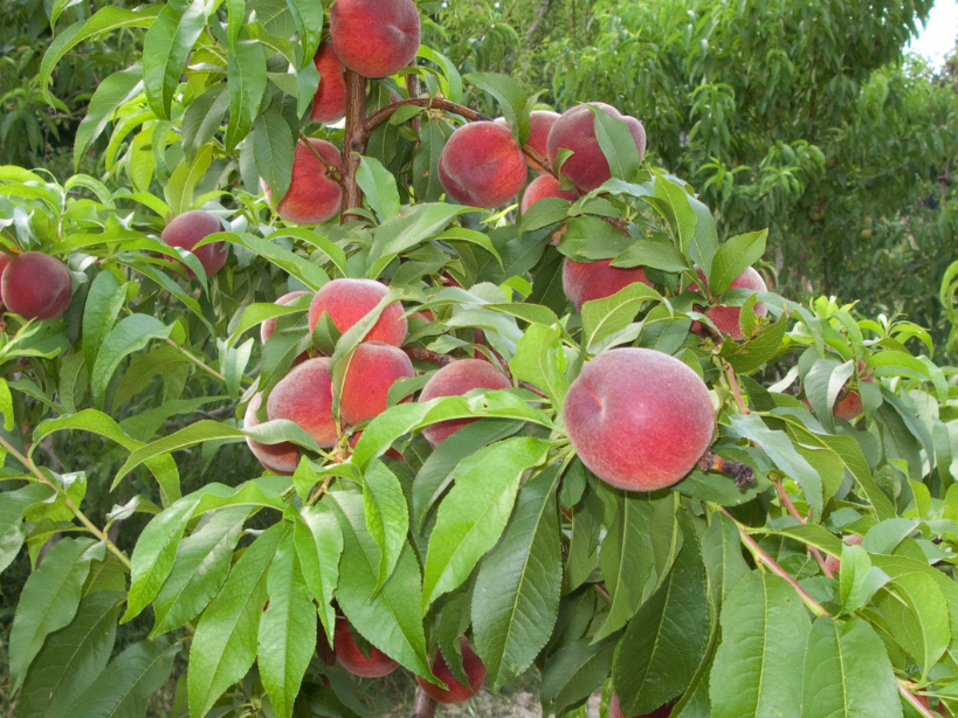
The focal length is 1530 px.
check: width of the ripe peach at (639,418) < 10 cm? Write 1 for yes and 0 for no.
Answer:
1
